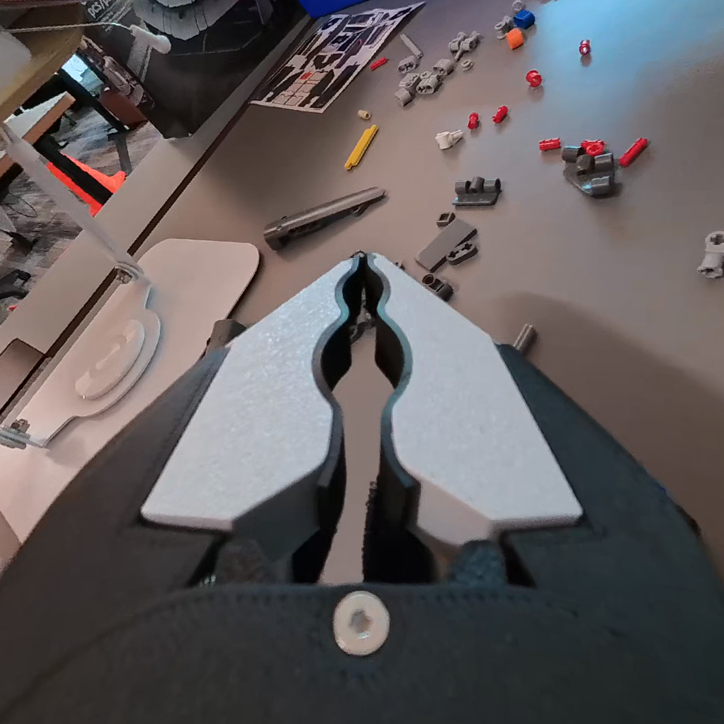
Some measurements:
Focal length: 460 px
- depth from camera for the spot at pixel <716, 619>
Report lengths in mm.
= 57
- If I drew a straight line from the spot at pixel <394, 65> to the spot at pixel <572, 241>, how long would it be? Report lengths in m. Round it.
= 0.27
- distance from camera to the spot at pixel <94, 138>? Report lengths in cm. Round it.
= 401
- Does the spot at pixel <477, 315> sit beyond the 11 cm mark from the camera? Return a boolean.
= true
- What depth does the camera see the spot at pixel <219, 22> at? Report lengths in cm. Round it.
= 49
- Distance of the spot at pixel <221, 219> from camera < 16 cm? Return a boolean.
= false
